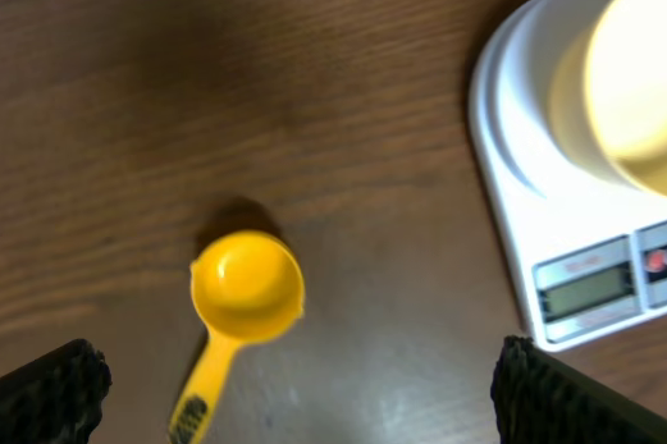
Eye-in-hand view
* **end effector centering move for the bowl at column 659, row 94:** Right 208 millimetres and up 33 millimetres
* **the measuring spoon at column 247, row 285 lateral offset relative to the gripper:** Left 36 millimetres
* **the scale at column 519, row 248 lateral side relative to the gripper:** Right
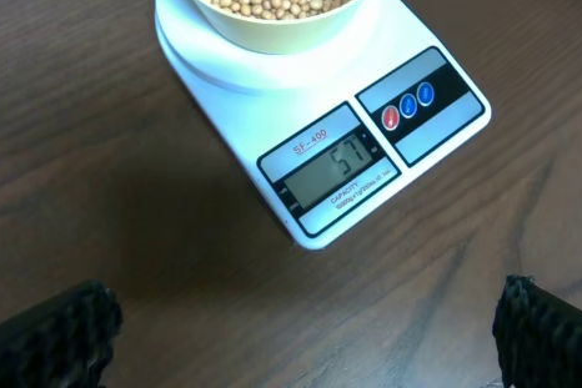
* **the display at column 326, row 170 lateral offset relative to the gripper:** Right 10 millimetres
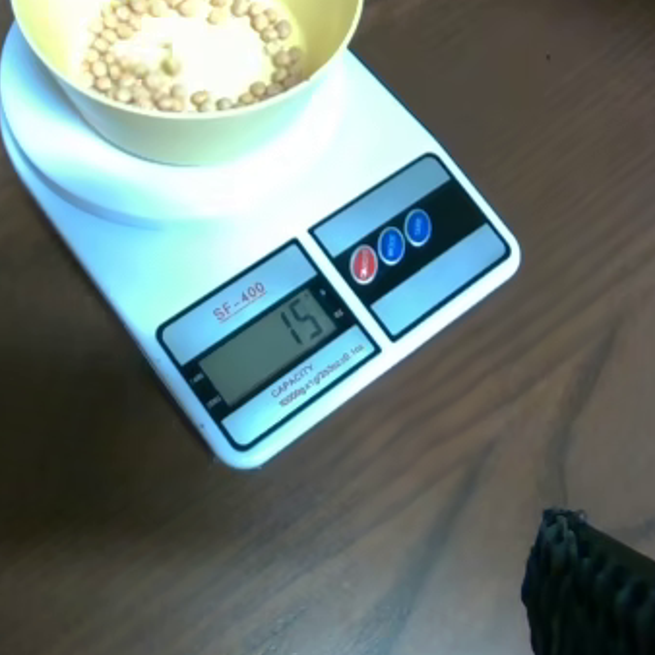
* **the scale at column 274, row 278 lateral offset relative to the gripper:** Right 14 millimetres
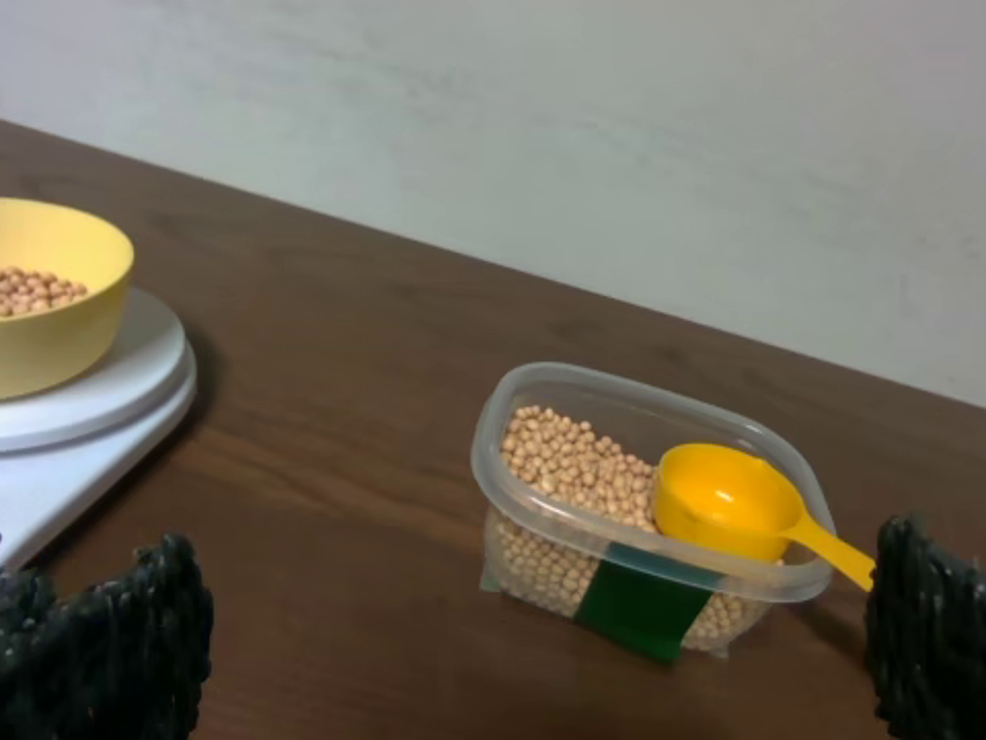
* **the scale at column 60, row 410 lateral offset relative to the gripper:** Left 198 millimetres
